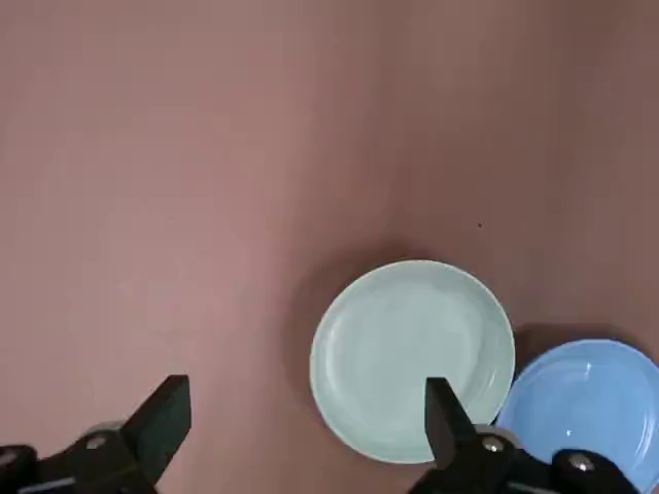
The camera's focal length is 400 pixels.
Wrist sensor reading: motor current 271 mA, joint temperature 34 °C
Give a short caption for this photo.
Pale green and blue dishes near a gripper
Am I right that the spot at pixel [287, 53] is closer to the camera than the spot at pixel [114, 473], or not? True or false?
false
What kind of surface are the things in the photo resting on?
A smooth, pinkish-brown surface
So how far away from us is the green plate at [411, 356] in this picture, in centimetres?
Around 39.5 cm.
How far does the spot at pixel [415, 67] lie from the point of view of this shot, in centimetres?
Approximately 37.7 cm.
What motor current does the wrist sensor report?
The motor current is 271 mA.
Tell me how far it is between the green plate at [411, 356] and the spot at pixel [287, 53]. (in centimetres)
Straight line: 31.2 cm.
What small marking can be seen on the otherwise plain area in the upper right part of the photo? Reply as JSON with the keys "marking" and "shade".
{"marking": "speck", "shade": "dark"}
